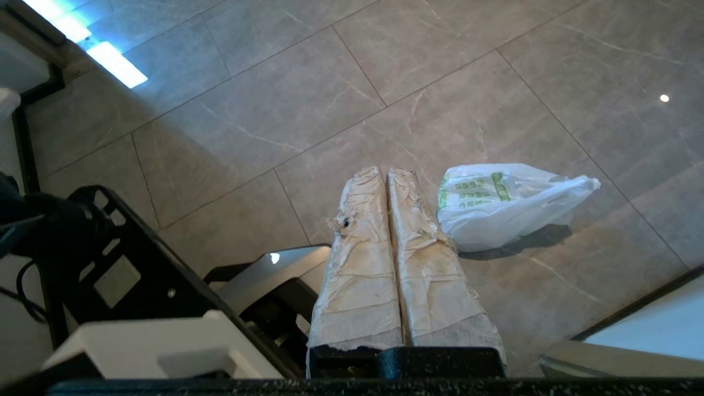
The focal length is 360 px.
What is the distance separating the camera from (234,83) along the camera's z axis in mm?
1244

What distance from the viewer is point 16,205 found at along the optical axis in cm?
40.2

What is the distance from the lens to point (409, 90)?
3.723ft

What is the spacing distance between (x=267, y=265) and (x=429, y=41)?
0.903 metres

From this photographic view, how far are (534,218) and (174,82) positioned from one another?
125.3 cm

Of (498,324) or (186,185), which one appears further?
(186,185)

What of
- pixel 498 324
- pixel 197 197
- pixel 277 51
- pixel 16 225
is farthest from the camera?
pixel 277 51

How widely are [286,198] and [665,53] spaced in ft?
3.985

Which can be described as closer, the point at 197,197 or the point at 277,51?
the point at 197,197

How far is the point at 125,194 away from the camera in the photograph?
3.815ft

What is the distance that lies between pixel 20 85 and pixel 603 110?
197.8 cm

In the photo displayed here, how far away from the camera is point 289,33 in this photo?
127.9cm

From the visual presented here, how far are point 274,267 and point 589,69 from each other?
1086 millimetres

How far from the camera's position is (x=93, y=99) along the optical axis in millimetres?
1309

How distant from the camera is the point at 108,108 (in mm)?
1286

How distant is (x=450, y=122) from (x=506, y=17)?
1.435 ft

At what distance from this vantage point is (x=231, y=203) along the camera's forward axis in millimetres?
1098

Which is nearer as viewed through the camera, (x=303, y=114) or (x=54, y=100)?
(x=303, y=114)

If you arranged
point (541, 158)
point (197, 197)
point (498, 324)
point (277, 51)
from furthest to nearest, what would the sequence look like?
point (277, 51), point (197, 197), point (541, 158), point (498, 324)

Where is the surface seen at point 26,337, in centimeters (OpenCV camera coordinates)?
(-80.7, 34.0, 87.4)

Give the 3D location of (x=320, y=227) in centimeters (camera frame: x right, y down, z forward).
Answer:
(-9.4, 7.9, 103.2)

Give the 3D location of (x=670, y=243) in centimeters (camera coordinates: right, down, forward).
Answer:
(80.0, 11.0, 88.4)

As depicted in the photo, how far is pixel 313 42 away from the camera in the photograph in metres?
1.250
